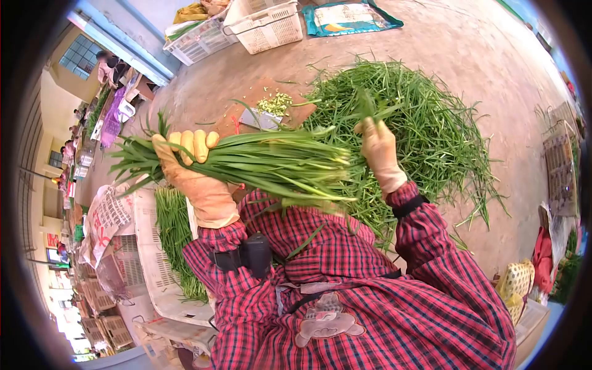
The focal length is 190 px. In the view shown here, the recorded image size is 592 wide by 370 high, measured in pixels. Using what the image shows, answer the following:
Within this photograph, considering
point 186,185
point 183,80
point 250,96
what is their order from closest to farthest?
point 186,185 < point 250,96 < point 183,80

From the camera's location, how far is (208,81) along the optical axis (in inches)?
47.74

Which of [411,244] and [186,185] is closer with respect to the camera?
[186,185]

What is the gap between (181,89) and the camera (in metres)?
1.334

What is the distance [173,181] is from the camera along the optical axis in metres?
0.211

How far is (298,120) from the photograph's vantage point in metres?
0.632

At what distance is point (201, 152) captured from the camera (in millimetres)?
226

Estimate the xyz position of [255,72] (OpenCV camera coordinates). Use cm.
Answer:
(-32.3, -74.0, 108.6)

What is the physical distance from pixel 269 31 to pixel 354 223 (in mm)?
1266

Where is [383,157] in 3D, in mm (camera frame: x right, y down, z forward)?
(144, -47, 320)

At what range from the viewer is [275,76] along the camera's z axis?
3.392 ft

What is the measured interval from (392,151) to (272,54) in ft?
3.966

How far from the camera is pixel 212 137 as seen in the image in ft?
0.785

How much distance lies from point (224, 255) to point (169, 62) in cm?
197.9

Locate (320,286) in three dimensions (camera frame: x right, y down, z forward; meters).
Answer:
(0.034, 0.204, 0.335)

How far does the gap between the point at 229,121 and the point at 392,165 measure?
24.92 inches

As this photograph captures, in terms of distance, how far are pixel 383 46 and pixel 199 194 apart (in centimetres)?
136.5

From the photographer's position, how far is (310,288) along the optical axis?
338 mm

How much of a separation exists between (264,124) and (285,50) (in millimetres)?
828

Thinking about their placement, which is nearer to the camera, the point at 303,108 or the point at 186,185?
the point at 186,185

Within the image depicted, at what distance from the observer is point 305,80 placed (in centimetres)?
98.5

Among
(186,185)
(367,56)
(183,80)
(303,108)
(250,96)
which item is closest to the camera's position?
(186,185)

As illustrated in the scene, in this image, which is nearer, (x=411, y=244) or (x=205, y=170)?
(x=205, y=170)
